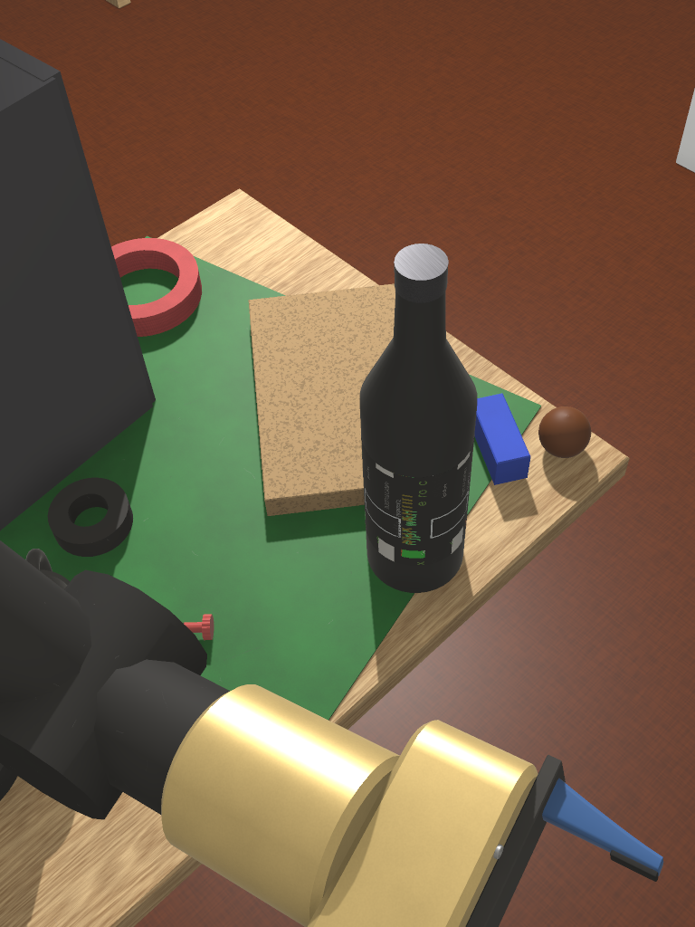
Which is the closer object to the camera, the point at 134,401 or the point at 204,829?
the point at 204,829

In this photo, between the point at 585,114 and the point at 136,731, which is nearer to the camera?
the point at 136,731

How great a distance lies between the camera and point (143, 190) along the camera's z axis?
2484 mm

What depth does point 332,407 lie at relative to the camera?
34.42 inches

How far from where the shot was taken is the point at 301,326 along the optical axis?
36.76 inches

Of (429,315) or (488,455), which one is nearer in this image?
(429,315)

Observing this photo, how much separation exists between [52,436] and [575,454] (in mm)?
425

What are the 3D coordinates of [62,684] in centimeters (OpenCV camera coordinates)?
(-11.3, 8.8, 41.0)

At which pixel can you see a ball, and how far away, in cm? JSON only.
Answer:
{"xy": [565, 432], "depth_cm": 83.2}

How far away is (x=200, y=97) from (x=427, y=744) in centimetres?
259.8

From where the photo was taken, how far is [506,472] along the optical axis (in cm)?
83.5

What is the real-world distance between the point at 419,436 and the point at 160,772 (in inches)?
11.96

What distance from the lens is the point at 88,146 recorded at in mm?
2600

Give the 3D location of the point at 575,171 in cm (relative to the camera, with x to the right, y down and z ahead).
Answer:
(54.4, -69.7, 246.1)

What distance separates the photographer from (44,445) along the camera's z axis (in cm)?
82.9

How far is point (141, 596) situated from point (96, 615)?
0.065 ft

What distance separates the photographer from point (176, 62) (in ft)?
9.221

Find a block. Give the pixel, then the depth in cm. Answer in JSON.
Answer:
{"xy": [500, 440], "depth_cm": 83.7}

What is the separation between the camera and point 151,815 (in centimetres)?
69.7
